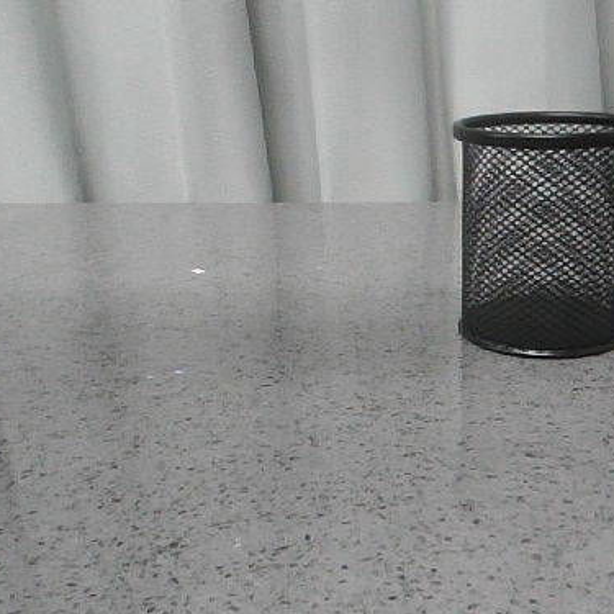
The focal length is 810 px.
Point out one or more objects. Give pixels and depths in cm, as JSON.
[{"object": "black wire mesh bucket", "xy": [550, 205], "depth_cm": 33.2}, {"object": "grey pleated curtain", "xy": [7, 102], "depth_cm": 64.1}]
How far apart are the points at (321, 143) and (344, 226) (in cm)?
7.0
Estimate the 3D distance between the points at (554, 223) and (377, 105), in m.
0.36
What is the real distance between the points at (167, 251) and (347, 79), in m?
0.23
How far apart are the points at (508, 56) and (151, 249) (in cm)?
35.6
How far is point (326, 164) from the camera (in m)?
0.67
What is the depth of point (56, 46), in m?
0.65
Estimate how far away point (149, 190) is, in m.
0.71
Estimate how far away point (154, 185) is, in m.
0.71
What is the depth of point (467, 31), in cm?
64.0
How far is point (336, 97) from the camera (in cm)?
64.1
